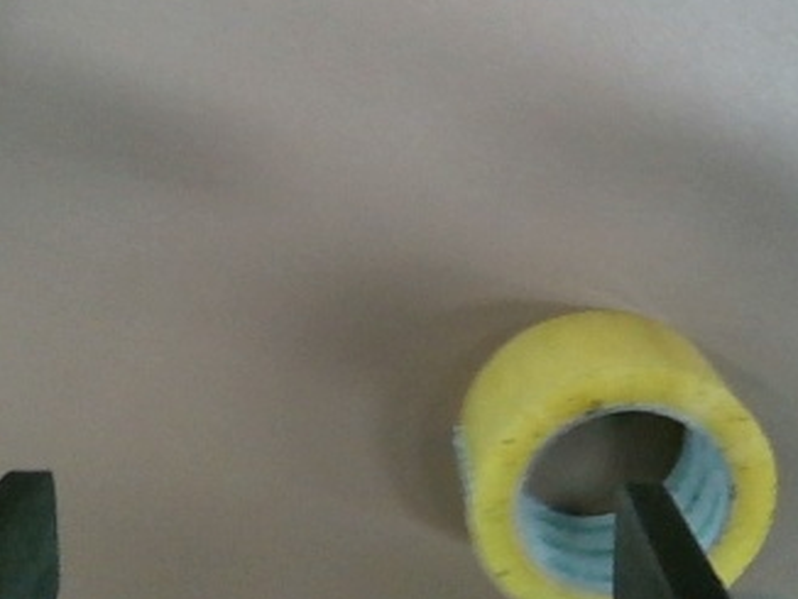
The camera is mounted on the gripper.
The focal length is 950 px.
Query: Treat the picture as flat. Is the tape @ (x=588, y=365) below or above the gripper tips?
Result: above
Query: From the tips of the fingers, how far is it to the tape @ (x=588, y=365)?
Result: 18 centimetres
